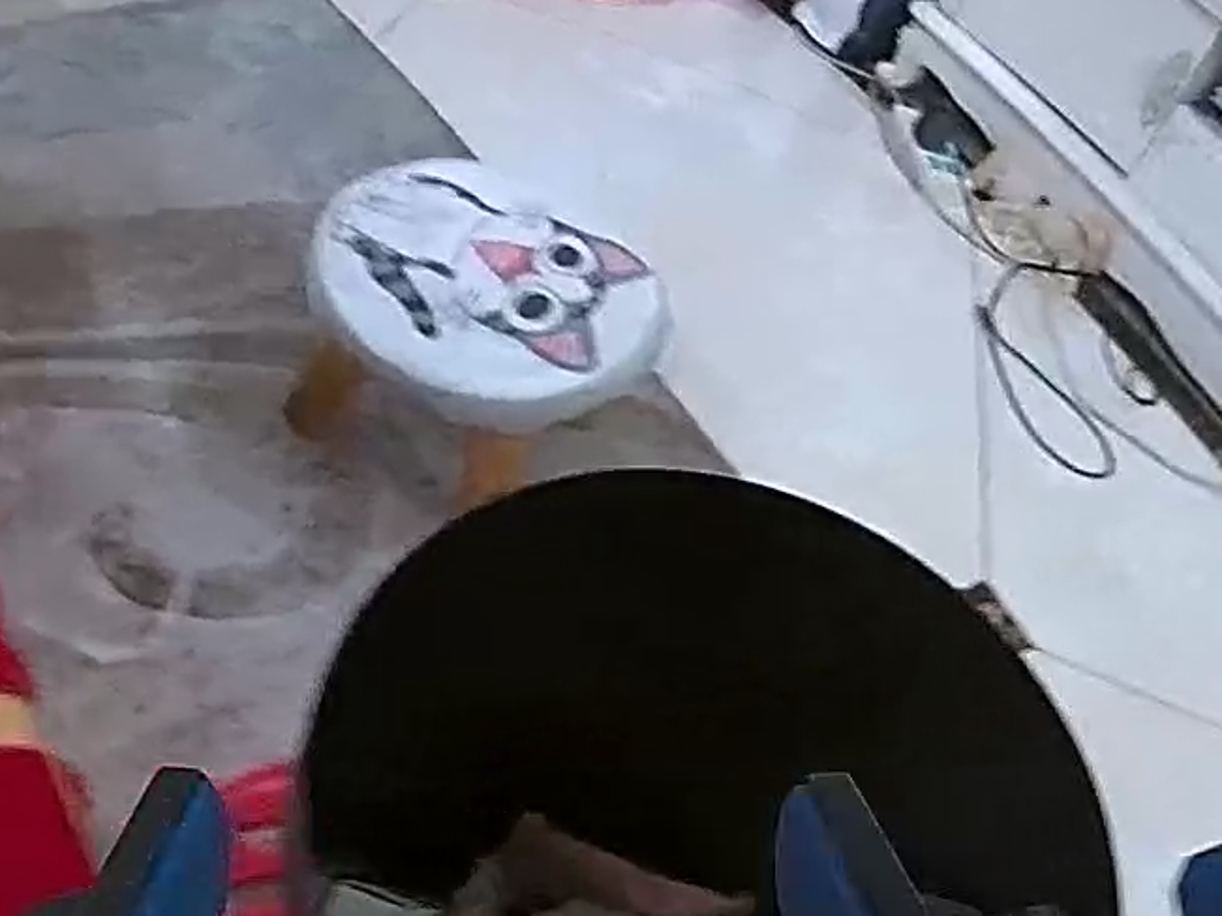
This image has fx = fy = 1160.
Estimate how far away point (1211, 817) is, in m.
0.904
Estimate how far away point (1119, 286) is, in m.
1.367
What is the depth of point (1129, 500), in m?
1.148
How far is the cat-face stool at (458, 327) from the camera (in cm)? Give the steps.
True size ≈ 23.6 cm
Endpoints: (309, 263), (617, 396)
Apparent size = √((617 − 309)² + (396 − 263)²) = 335 px
Depth = focal length × true size / apparent size = 1160 × 23.6 / 335 = 81.7 cm
